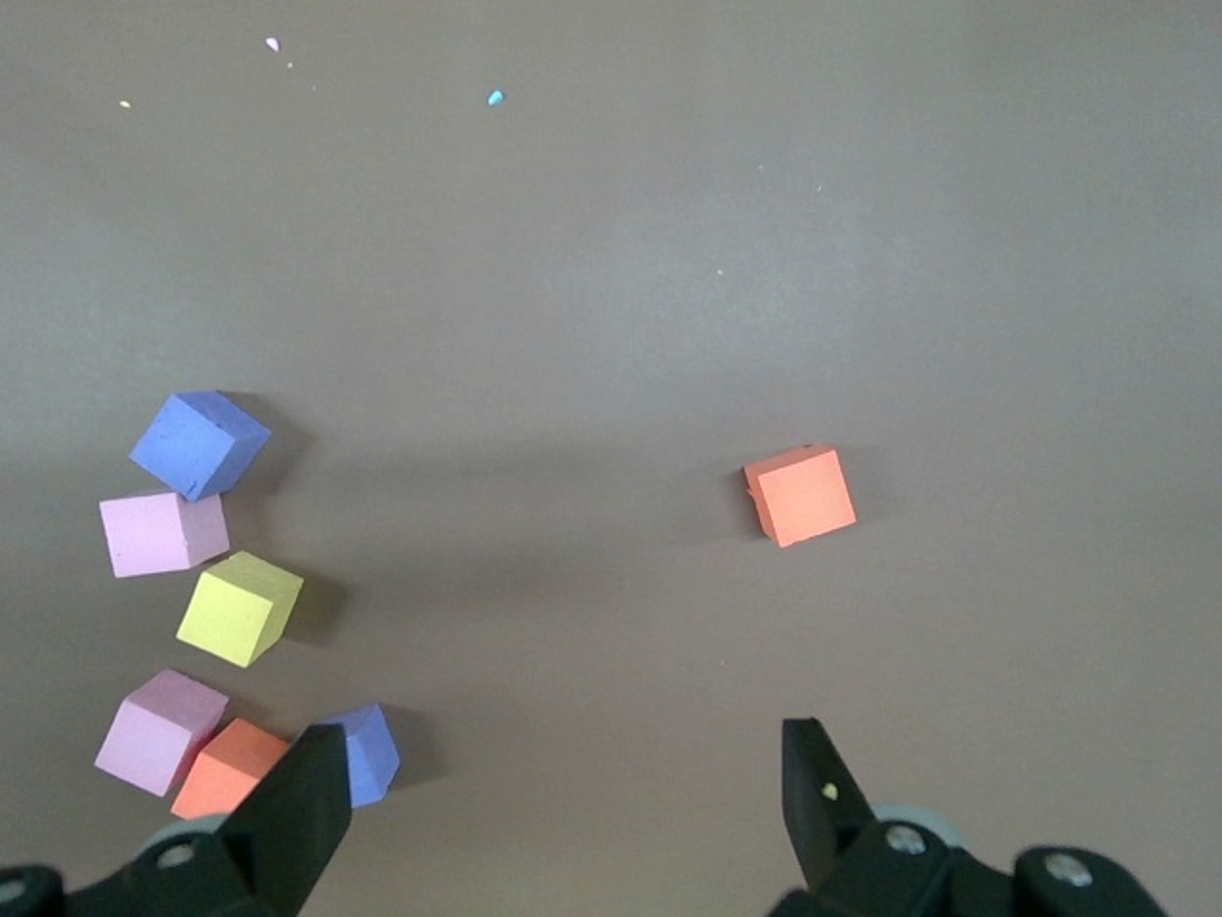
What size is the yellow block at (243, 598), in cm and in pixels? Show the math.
Real span: about 8.1 cm
Opposite edges: (218, 656), (261, 561)
Span in the image = sqrt((261 - 218)^2 + (656 - 561)^2) = 104 px
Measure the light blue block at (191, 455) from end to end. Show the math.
Real span: about 8.0 cm
Opposite edges: (169, 487), (230, 401)
Span in the image = sqrt((230 - 169)^2 + (487 - 401)^2) = 105 px
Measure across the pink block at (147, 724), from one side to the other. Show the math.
Real span: about 6.8 cm
Opposite edges: (118, 710), (199, 750)
Span in the image = sqrt((199 - 118)^2 + (750 - 710)^2) = 90 px
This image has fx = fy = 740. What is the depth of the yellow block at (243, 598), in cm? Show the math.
Depth = focal length * real span / span in the image = 740 * 8.1 / 104 = 57.6 cm
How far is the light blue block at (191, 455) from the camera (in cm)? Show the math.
Depth = focal length * real span / span in the image = 740 * 8.0 / 105 = 56.4 cm
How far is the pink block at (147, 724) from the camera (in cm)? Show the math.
Depth = focal length * real span / span in the image = 740 * 6.8 / 90 = 55.9 cm
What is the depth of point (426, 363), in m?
0.60
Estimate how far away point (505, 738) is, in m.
0.65
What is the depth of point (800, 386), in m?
0.61
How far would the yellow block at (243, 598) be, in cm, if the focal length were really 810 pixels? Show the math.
Depth = focal length * real span / span in the image = 810 * 8.1 / 104 = 63.1 cm
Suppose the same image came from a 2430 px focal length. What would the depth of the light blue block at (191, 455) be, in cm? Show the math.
Depth = focal length * real span / span in the image = 2430 * 8.0 / 105 = 185.1 cm
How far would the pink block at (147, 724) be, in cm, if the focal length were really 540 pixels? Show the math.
Depth = focal length * real span / span in the image = 540 * 6.8 / 90 = 40.8 cm
